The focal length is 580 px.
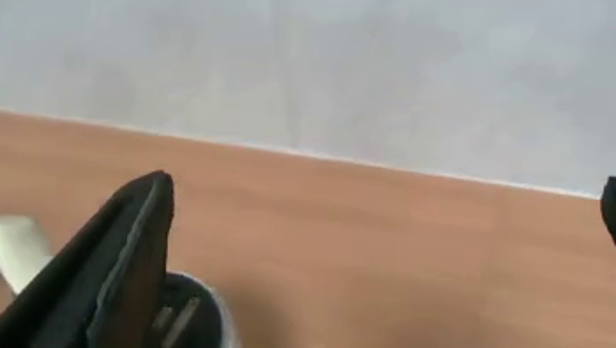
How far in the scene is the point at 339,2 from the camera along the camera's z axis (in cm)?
77.2

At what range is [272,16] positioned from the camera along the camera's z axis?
0.822 meters

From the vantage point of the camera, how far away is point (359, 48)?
79.5 cm

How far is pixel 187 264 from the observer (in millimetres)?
769
